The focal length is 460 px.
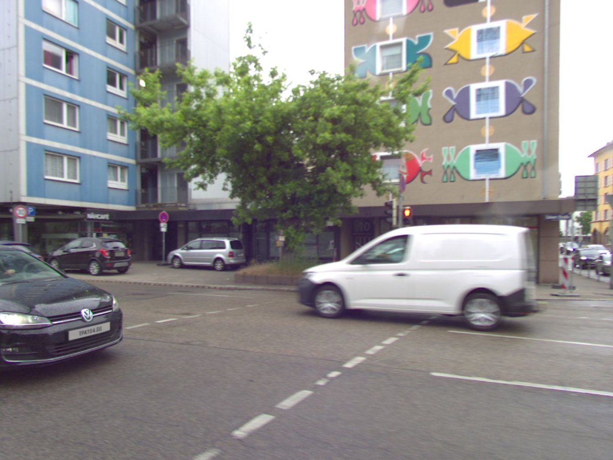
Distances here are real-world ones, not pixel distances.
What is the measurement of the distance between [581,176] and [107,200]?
156ft

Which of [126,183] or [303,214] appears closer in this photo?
[303,214]

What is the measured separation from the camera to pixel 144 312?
9272mm

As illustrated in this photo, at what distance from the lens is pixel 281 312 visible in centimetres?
943

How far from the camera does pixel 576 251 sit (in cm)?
714

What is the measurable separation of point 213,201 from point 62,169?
827 cm

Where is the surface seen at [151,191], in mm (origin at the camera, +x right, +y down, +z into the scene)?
(-10383, -2476, 30449)

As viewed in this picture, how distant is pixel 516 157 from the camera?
21221mm

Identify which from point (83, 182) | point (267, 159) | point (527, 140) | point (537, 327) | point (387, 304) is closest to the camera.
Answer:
point (537, 327)

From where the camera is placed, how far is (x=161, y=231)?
2556 cm

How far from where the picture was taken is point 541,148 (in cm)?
2086

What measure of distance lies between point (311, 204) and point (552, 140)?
11888 millimetres

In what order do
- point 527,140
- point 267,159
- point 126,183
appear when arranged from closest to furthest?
1. point 267,159
2. point 527,140
3. point 126,183

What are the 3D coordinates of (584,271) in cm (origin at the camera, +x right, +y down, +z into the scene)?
(427, 63, 704)

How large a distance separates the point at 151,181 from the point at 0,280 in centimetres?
2580

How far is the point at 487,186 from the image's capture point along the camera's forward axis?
2171 centimetres

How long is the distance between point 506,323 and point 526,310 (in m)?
0.40

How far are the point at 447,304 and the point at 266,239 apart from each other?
1922 centimetres

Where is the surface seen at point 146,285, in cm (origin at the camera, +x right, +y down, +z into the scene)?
(-629, 213, 1773)

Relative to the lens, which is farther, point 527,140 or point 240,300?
point 527,140

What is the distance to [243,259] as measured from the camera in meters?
24.1

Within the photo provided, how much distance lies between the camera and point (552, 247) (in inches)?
286

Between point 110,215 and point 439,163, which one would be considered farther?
point 110,215
